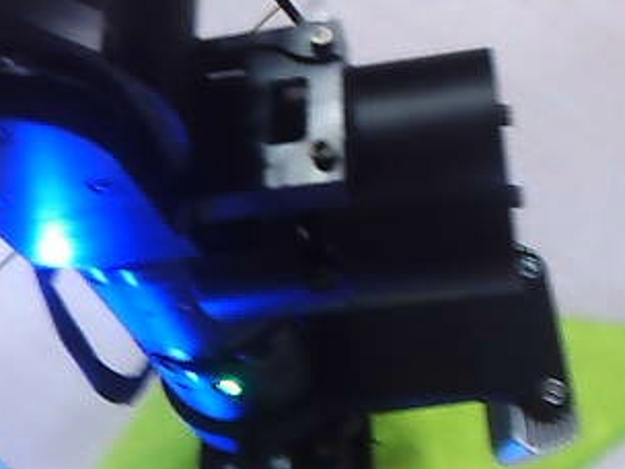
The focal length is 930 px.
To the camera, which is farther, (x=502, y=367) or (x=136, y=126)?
(x=502, y=367)

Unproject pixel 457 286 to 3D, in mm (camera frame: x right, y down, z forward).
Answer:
(34, 12, 215)

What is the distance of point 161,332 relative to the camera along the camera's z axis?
241 mm

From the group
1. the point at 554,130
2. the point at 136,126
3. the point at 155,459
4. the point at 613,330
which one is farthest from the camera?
the point at 554,130

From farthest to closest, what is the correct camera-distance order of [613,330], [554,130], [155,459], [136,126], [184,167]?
[554,130] > [613,330] > [155,459] > [184,167] > [136,126]

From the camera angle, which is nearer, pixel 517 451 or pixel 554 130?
pixel 517 451

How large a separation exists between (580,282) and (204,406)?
0.784 feet

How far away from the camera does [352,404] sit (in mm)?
290

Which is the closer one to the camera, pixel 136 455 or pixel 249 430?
pixel 249 430

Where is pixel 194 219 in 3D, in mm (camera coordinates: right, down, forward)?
(-25, -3, 199)

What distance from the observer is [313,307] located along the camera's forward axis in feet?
0.74

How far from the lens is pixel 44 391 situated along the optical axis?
409 millimetres

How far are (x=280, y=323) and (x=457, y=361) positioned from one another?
66 mm

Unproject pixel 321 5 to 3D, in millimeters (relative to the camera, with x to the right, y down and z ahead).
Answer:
(5, -127, 516)

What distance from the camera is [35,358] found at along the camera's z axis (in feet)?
1.36

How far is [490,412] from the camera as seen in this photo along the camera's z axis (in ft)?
0.96

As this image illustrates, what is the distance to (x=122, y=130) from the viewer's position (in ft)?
0.55

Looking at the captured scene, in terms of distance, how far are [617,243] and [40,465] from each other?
0.29 m

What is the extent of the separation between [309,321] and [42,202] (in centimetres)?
11.0

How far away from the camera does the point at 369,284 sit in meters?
0.22

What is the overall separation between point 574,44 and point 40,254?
39.4 centimetres

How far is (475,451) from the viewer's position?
0.39 meters

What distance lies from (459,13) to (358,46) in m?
0.06
